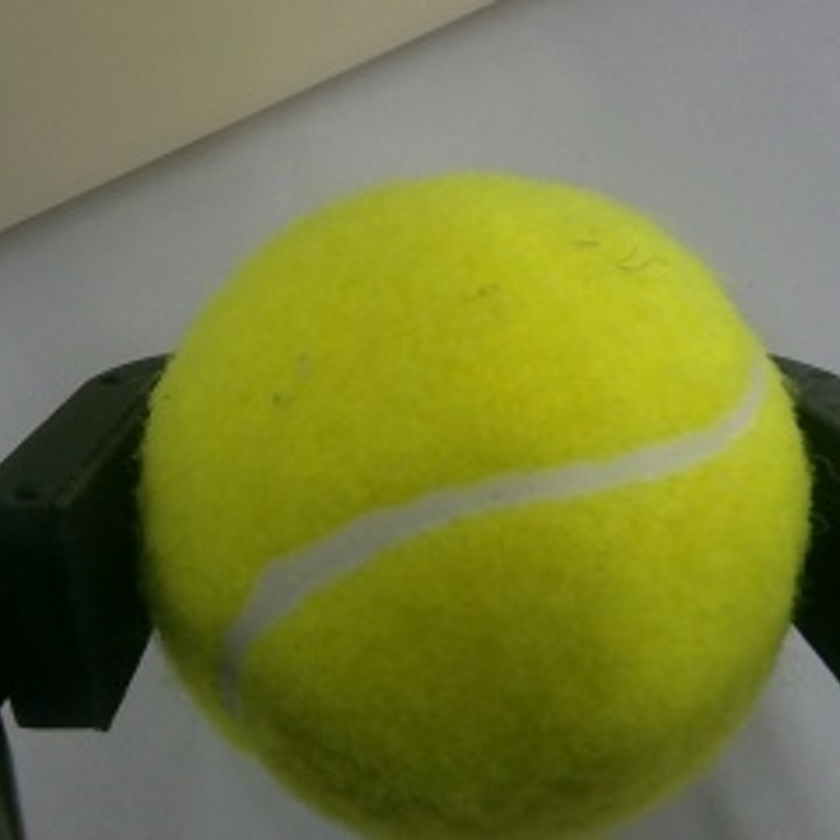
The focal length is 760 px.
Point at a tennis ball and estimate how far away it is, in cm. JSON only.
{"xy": [477, 481], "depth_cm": 6.0}
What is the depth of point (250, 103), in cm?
11.2
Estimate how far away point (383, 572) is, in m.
0.060
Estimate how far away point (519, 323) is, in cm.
6.3
